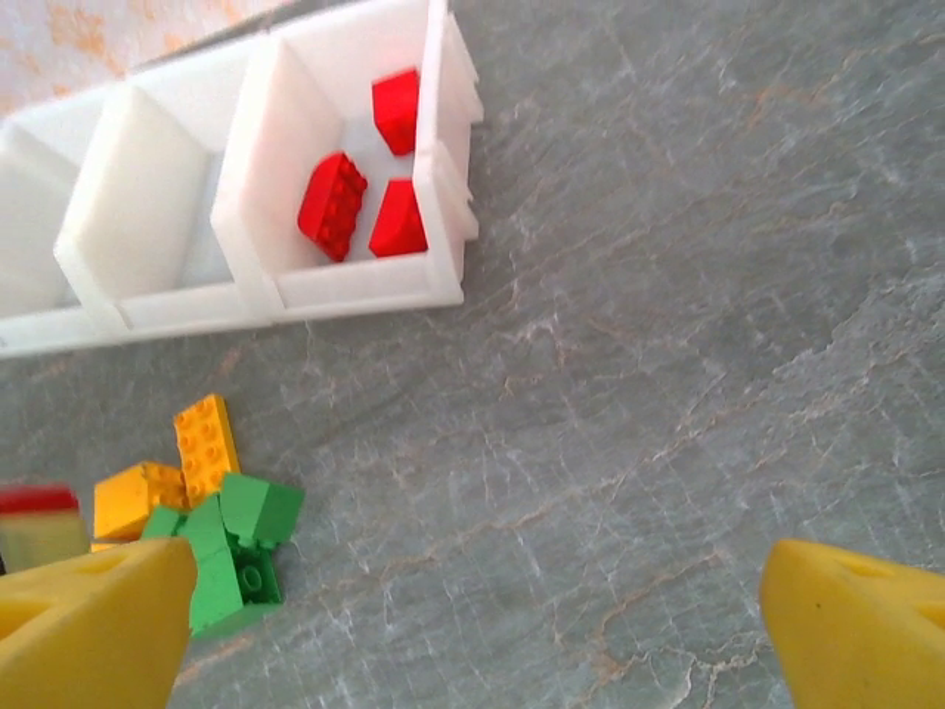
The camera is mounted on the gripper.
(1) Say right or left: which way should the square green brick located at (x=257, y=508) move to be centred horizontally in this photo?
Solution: Right
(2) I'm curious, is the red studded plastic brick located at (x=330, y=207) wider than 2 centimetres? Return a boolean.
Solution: True
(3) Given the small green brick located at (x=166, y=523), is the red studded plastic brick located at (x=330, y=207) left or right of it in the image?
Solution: Right
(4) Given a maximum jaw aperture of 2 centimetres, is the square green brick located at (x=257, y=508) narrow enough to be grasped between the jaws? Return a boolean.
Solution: False
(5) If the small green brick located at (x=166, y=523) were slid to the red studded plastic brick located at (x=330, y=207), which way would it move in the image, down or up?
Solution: Up
